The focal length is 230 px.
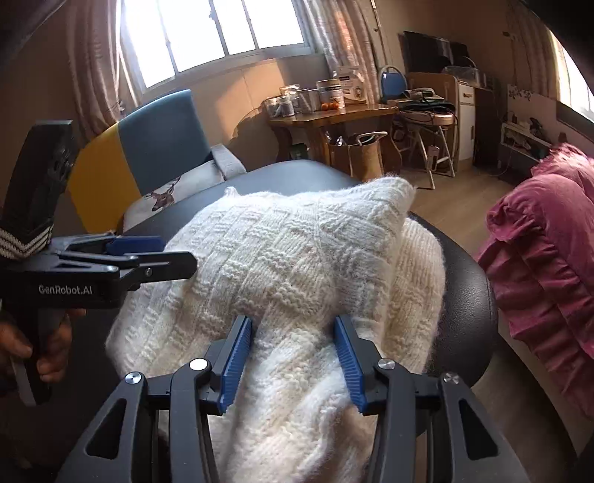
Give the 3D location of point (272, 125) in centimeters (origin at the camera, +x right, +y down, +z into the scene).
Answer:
(-10.8, -73.0, 109.9)

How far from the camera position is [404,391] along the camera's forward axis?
0.199ft

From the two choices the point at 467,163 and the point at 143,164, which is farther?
the point at 467,163

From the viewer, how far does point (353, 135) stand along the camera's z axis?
1.014 metres

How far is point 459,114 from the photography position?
1053 mm

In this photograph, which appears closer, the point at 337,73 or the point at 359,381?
the point at 359,381

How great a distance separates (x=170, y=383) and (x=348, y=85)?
136.4cm

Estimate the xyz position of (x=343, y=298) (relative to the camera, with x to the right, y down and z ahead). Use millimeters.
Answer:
(30, 23, 132)

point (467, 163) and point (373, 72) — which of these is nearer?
point (373, 72)

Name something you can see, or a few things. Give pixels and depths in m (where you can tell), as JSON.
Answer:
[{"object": "sweater", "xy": [282, 268]}, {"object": "blue handbag", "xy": [389, 84], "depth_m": 1.102}, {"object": "brown bag", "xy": [361, 154], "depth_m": 0.919}, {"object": "wooden desk", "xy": [333, 113], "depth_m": 0.857}, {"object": "large tin", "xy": [330, 94], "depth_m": 0.920}]

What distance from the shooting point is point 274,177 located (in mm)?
453

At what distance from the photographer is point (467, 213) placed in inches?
40.17

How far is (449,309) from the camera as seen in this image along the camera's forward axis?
6.42 inches

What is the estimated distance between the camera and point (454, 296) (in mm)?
170

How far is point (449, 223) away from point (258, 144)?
1.152 meters

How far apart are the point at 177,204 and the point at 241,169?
22.1 centimetres

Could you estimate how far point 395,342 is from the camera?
13.5 centimetres

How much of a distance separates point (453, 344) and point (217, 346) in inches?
6.73
